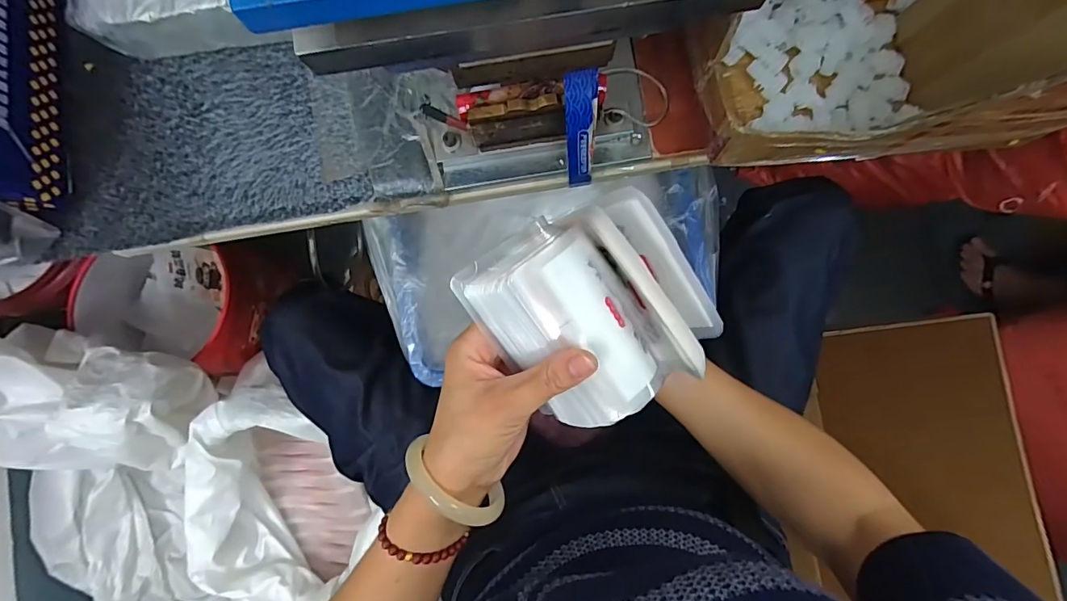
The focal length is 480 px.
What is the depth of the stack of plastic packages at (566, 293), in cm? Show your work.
Opposite edges: (532, 221), (651, 399)
Actual size: about 12.8 cm
Apparent size = sqrt((651 - 532)^2 + (399 - 221)^2) = 214 px
Depth = focal length * actual size / apparent size = 480 * 12.8 / 214 = 28.7 cm
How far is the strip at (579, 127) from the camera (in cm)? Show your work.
Opposite edges: (581, 70), (581, 185)
Actual size: about 9.5 cm
Apparent size = 185 - 70 = 115 px
Depth = focal length * actual size / apparent size = 480 * 9.5 / 115 = 39.7 cm
